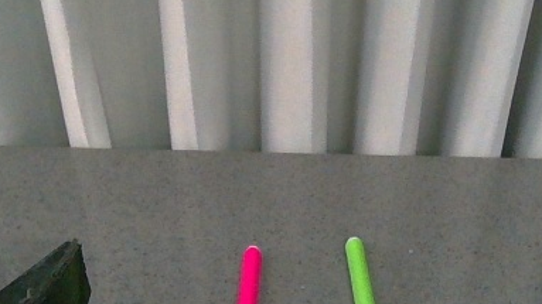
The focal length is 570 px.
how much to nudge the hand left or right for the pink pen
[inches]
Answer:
0.7 inches to the left.
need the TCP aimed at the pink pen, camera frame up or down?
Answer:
Down.
